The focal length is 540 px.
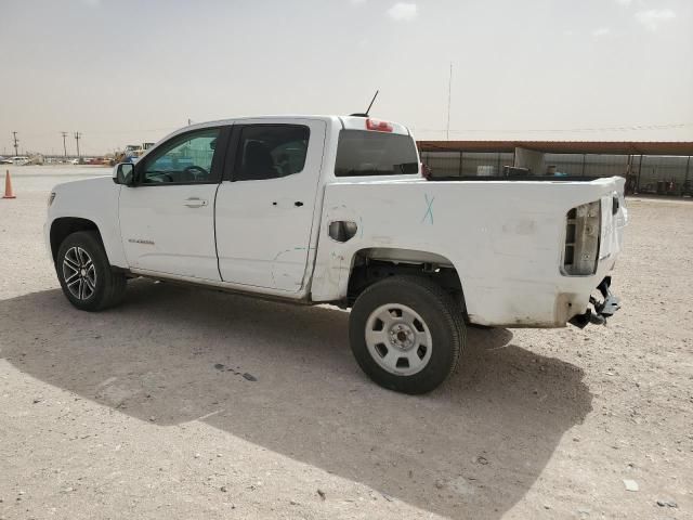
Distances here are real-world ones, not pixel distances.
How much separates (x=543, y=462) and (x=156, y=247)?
3.63 meters

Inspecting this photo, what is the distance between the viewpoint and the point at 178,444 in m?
3.04

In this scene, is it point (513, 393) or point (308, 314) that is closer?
point (513, 393)

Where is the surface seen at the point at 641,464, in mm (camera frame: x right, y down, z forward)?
(1610, 1113, 2924)

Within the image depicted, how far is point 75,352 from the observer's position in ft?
14.3

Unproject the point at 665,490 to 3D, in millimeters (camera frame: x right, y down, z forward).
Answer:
(1605, 1158, 2697)

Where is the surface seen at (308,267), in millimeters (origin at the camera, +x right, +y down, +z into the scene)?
(-289, 53, 4031)

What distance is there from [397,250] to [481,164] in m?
29.8

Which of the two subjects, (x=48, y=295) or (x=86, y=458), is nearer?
(x=86, y=458)

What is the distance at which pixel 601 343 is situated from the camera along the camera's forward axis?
4742 mm

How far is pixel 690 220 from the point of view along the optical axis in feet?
52.9

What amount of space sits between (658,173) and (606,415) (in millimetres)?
32743

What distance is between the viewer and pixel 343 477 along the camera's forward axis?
2.78m

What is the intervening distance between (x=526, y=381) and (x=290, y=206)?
221 cm

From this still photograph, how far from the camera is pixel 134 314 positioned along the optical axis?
5.44 metres

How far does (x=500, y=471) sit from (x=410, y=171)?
2.98 m

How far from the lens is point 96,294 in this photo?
17.4 ft

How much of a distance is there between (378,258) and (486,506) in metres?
1.84

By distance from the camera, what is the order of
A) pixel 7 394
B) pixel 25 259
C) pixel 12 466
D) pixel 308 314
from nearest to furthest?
pixel 12 466 < pixel 7 394 < pixel 308 314 < pixel 25 259

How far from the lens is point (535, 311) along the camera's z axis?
3256 millimetres

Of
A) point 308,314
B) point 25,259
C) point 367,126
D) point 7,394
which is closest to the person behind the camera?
point 7,394

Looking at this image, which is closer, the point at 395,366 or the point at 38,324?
the point at 395,366

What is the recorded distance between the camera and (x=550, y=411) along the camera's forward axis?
3.56 m
